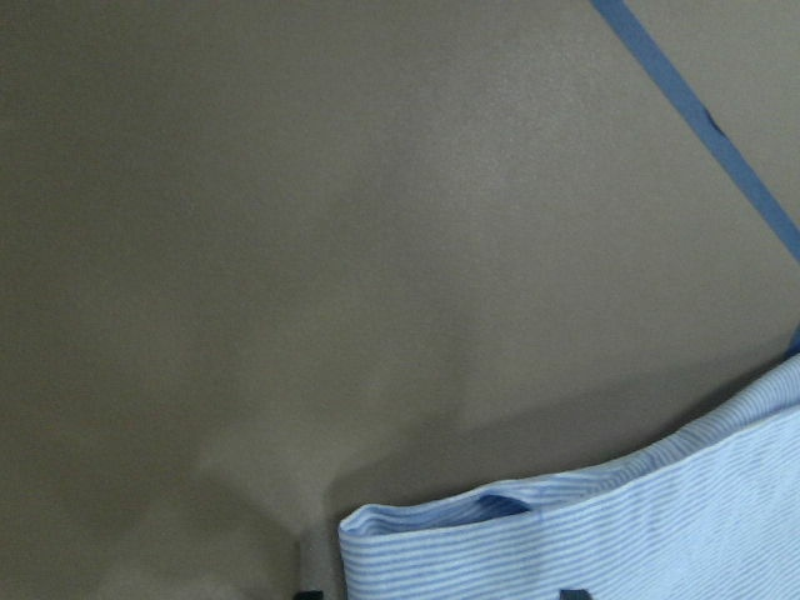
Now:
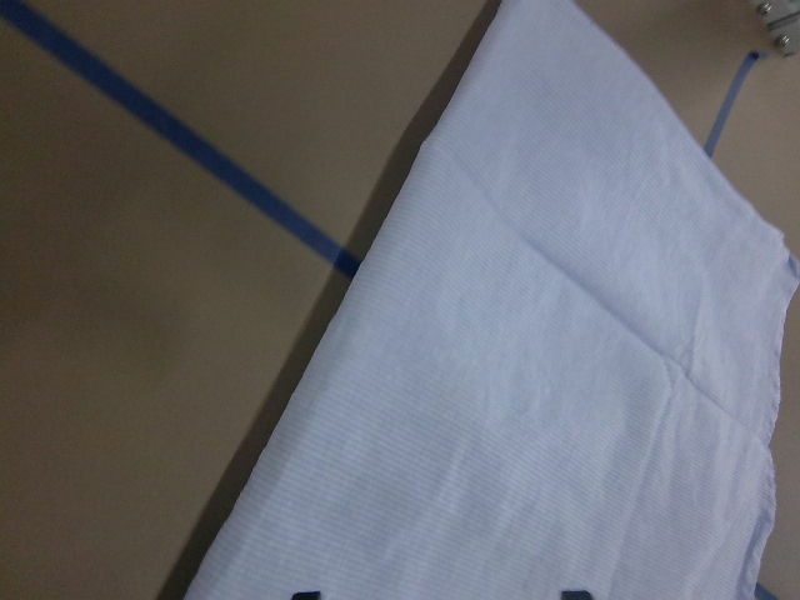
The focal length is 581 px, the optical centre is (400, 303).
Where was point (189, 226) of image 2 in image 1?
out of view
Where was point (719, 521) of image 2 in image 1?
out of view
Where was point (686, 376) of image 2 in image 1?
out of view
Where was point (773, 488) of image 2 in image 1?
out of view
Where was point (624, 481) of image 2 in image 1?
out of view
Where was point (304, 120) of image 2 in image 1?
out of view
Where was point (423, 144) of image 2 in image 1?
out of view
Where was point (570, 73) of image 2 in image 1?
out of view
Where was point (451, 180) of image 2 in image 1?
out of view
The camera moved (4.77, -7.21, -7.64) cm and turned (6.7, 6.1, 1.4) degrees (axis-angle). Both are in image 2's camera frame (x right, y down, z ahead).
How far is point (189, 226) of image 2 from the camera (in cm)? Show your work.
Match in image 1: out of view, so can't triangulate
Depth ≈ 22.5 cm
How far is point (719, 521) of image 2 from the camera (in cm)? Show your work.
Match in image 1: out of view, so can't triangulate
Depth ≈ 38.9 cm
